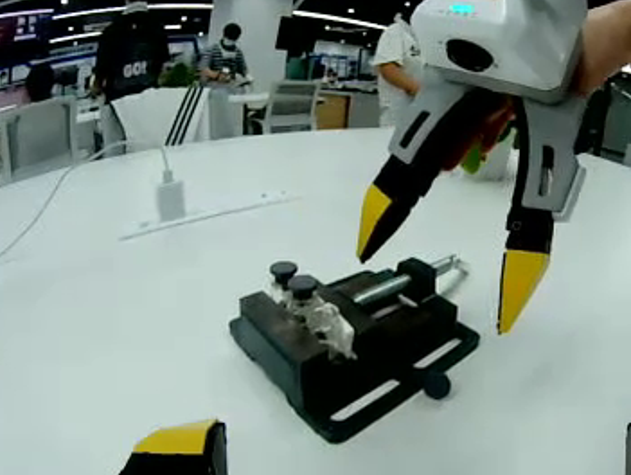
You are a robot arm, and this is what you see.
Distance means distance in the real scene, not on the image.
The distance from pixel column 124, row 110 to pixel column 311, row 303 is 105.1 centimetres.
In the depth comparison of pixel column 245, row 85 and pixel column 416, row 468, the closer one is pixel column 416, row 468.
Seen from the camera, pixel column 124, row 459 lies at a depth of 17.7 centimetres.
From the camera, pixel column 189, row 216 is more distant than pixel column 311, row 303 by 28.5 centimetres.
